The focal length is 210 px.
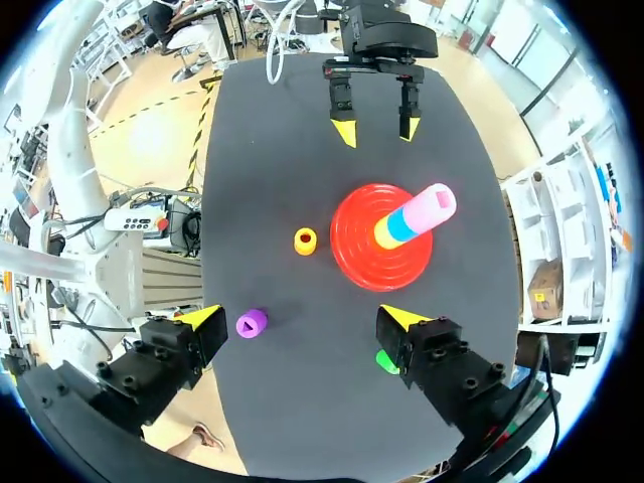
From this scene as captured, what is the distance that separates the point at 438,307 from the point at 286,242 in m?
0.280

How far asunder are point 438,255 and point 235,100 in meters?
0.523

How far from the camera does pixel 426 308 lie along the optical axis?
0.985 feet

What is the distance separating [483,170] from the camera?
354 mm

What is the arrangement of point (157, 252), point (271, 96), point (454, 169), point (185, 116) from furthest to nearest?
point (185, 116), point (157, 252), point (271, 96), point (454, 169)

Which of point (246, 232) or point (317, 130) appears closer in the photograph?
point (246, 232)

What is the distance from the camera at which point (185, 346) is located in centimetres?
6.2

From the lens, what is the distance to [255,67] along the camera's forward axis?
0.422 meters

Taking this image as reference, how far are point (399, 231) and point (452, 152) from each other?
0.981 ft

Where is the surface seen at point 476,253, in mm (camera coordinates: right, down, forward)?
(323, 35, 318)

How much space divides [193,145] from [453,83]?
1.549m

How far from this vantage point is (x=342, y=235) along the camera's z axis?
12.06 inches

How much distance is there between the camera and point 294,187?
1.133ft

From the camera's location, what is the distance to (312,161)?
1.168ft

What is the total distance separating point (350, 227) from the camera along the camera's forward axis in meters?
0.308

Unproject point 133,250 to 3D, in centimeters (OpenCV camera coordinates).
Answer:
(-38.5, 3.3, 34.7)

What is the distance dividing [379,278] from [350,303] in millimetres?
58

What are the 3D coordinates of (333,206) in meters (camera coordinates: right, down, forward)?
(0.039, -0.045, 0.338)

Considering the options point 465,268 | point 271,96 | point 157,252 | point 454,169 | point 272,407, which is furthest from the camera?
point 157,252

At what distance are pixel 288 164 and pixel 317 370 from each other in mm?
345

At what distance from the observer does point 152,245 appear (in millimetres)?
765

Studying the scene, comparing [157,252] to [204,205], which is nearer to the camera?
[204,205]
